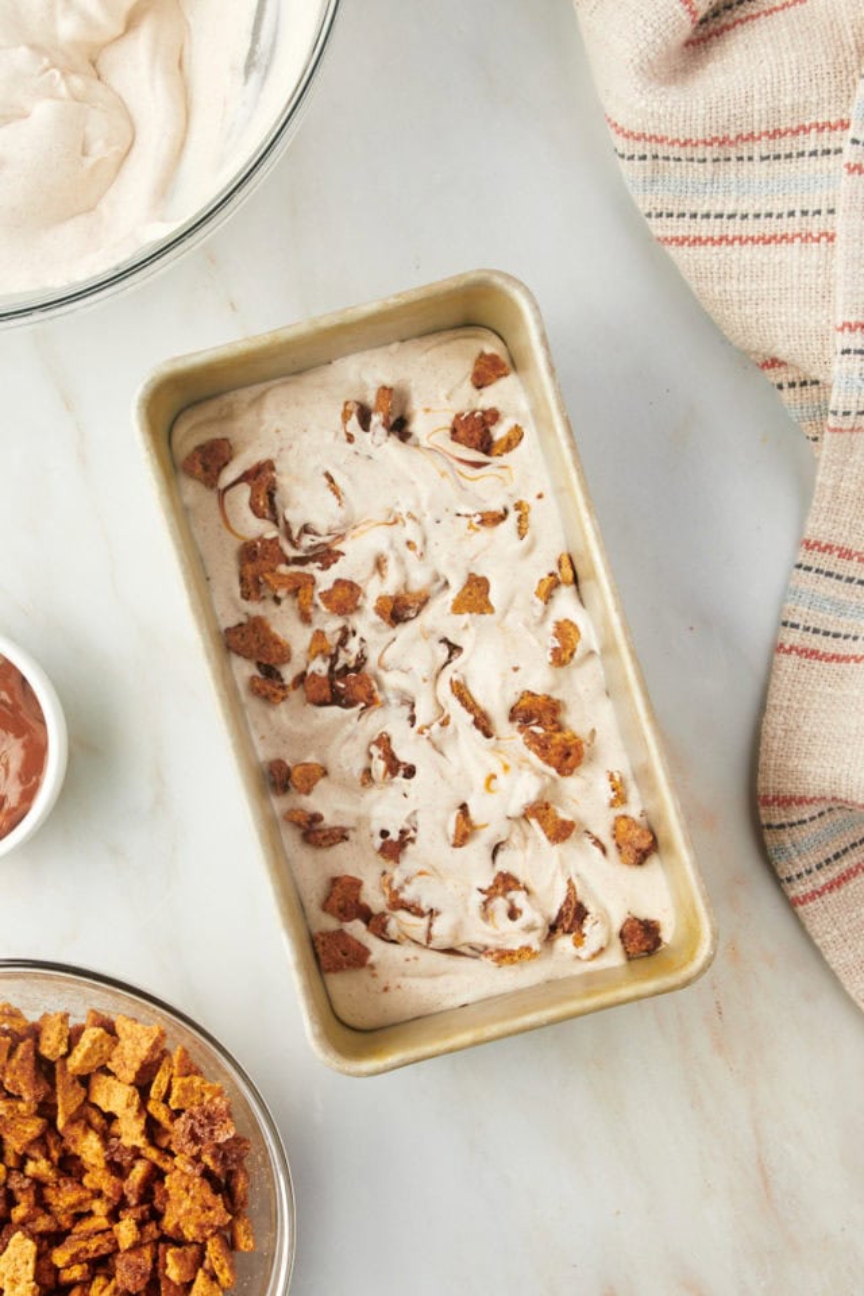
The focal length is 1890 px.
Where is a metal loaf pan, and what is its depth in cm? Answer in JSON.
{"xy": [601, 605], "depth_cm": 59.9}
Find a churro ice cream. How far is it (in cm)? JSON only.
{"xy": [421, 679], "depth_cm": 61.4}
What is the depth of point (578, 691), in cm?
61.5
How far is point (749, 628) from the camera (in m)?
0.651
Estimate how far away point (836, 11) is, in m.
0.609
